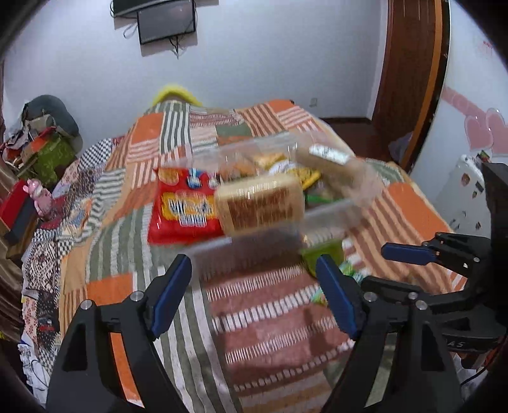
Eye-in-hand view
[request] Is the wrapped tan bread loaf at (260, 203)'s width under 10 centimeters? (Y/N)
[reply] Y
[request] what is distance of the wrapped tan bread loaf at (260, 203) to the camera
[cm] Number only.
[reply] 15.8
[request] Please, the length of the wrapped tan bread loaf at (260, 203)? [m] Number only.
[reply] 0.073
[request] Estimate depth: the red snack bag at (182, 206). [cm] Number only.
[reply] 18.3
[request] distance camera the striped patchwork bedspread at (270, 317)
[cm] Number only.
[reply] 17.6
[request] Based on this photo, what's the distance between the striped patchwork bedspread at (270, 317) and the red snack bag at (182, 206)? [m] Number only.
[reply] 0.143
